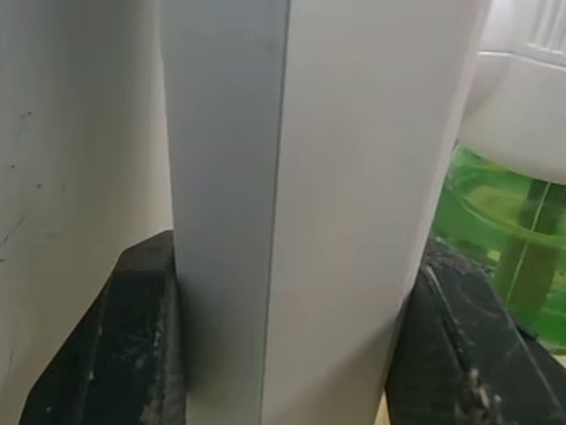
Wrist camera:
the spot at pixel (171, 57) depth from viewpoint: 6.2 cm
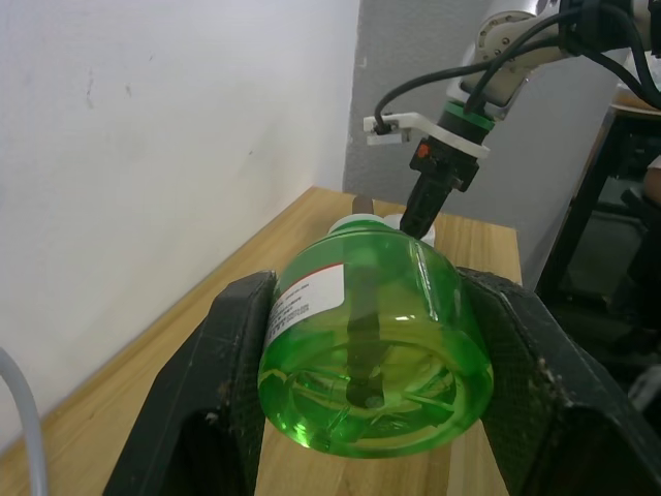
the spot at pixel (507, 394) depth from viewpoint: 6.9 cm
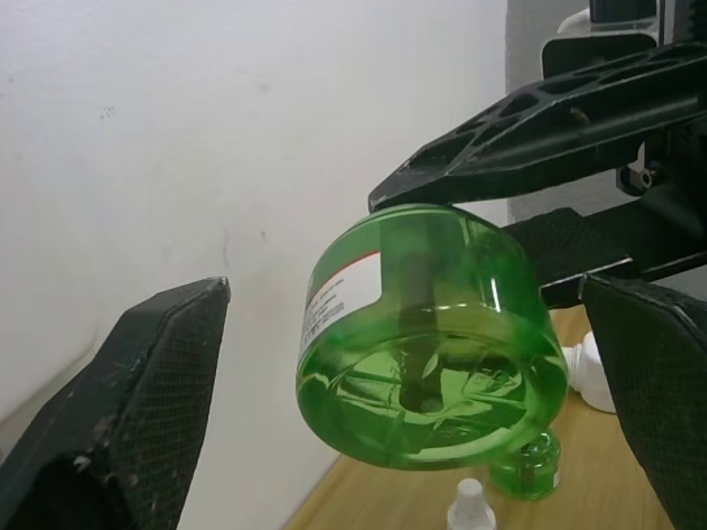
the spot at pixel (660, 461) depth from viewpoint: 7.5 cm
